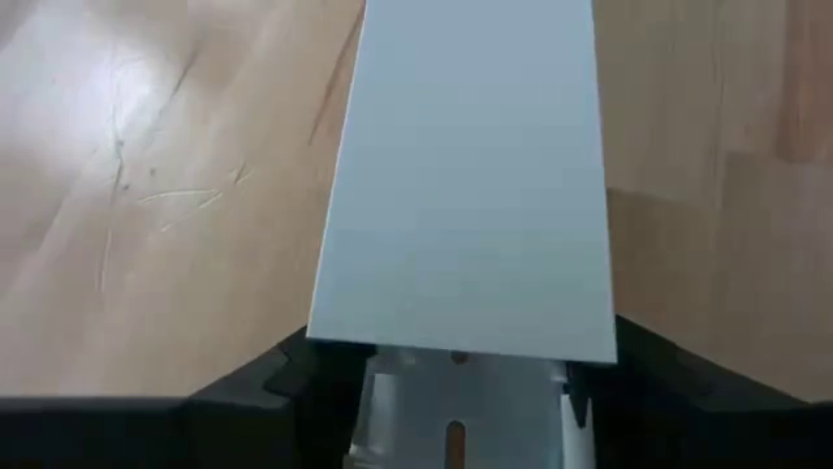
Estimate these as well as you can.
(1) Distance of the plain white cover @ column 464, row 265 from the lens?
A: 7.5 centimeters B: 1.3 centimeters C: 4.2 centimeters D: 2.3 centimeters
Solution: A
